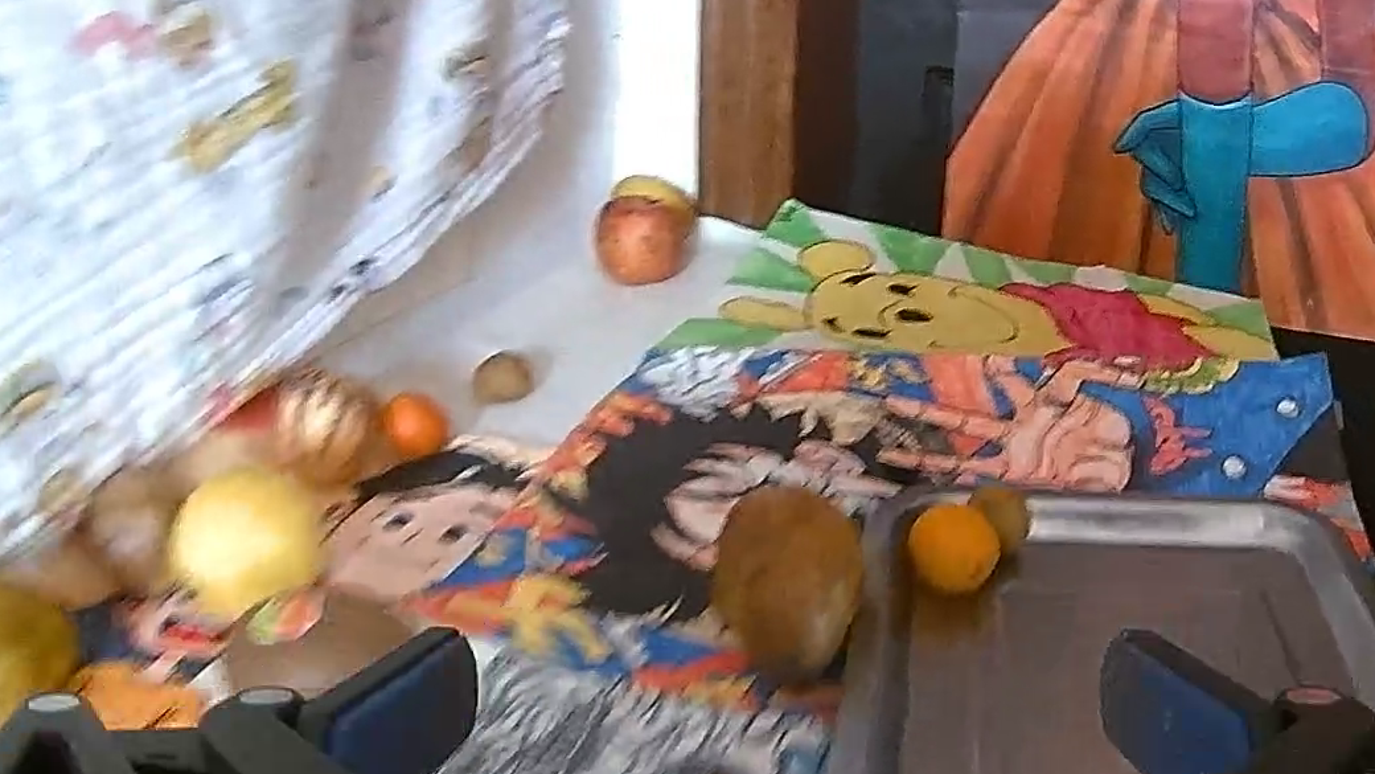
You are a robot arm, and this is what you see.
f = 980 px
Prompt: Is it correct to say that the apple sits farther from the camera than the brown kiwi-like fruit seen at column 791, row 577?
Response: Yes.

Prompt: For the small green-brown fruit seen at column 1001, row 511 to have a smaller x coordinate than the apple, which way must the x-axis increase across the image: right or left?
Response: Left.

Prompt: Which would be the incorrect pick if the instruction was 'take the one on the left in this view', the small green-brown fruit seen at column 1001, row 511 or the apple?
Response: The small green-brown fruit.

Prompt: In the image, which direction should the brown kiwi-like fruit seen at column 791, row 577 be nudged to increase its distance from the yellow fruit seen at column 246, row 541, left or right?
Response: Right.

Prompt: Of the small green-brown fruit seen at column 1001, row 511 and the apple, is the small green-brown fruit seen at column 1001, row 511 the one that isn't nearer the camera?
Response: No.

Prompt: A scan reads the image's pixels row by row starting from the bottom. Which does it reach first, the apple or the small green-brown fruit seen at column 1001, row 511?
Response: The small green-brown fruit.

